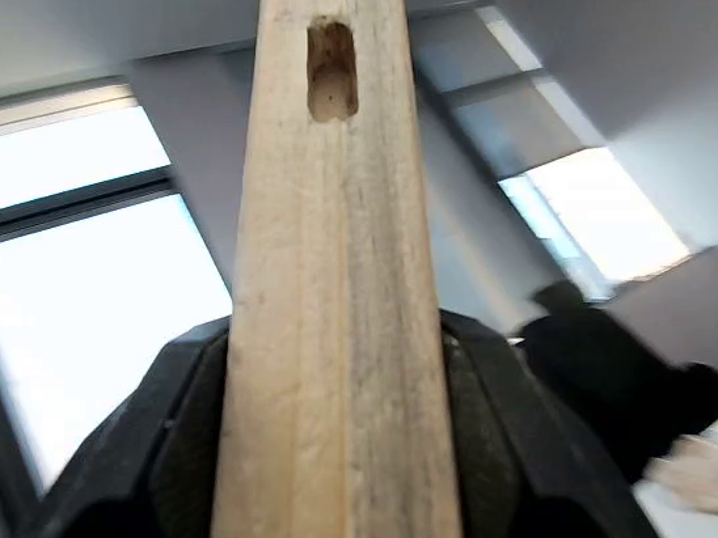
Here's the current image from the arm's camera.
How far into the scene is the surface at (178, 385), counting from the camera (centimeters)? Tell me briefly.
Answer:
Looks like 6.1 cm.
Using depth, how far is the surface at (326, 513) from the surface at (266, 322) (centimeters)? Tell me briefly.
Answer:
3.4 cm
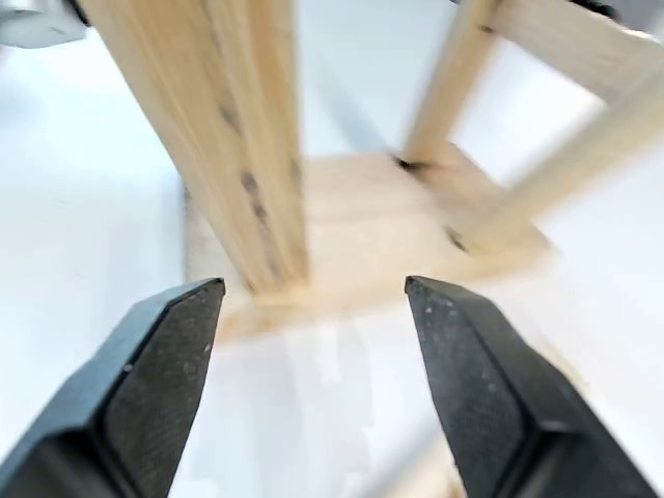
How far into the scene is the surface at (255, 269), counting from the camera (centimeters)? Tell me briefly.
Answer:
Looks like 16.0 cm.
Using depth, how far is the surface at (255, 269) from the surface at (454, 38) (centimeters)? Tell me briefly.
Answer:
18.0 cm
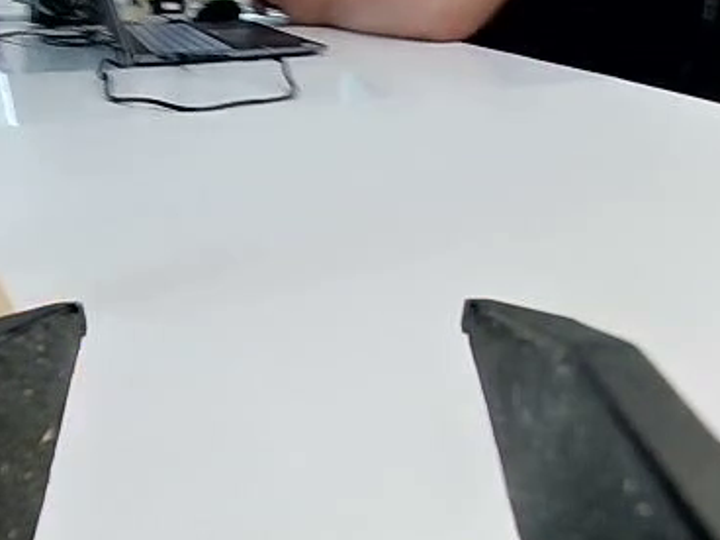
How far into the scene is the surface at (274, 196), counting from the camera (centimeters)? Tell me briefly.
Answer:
Looks like 32.7 cm.
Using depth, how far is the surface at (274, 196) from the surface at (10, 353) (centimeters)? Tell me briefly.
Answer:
25.8 cm
